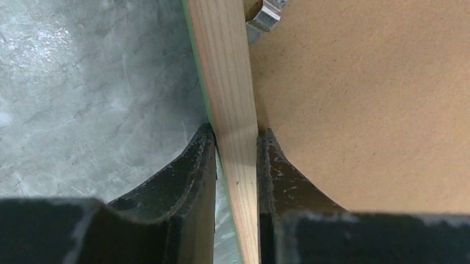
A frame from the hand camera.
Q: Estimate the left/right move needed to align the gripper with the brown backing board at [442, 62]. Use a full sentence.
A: I need to move sideways to line up with the brown backing board at [442, 62], and the move is 83 millimeters right.
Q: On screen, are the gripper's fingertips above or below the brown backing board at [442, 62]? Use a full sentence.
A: In the photo, the gripper's fingertips are below the brown backing board at [442, 62].
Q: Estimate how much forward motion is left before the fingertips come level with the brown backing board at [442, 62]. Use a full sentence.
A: Along the gripper's pointing direction, the brown backing board at [442, 62] lies ahead of the fingertips by 29 millimeters.
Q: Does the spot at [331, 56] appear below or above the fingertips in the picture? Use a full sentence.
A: The spot at [331, 56] appears above the fingertips in the picture.
